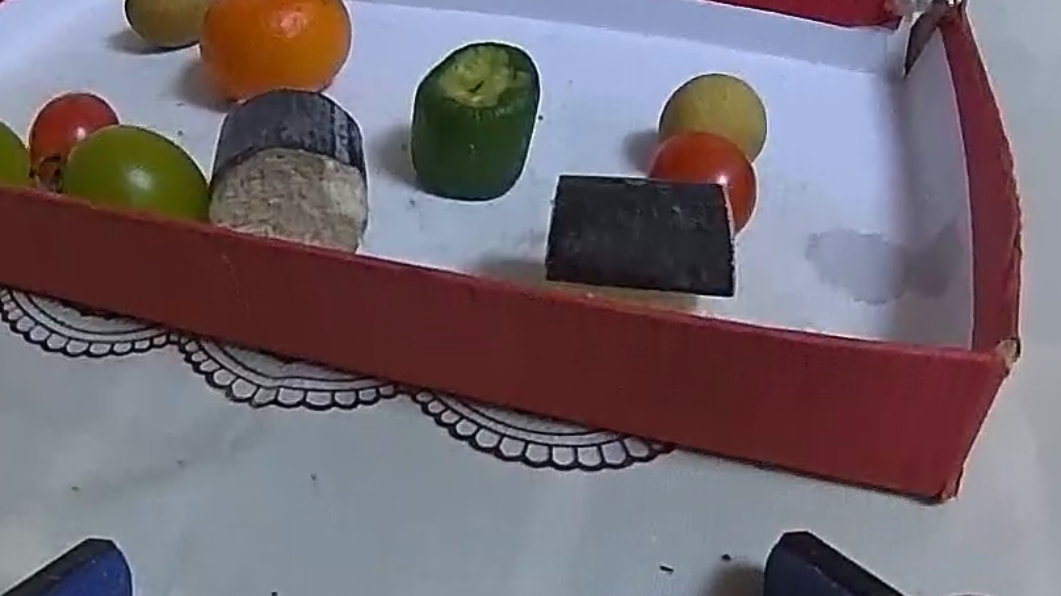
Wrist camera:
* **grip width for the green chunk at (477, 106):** 29 mm.
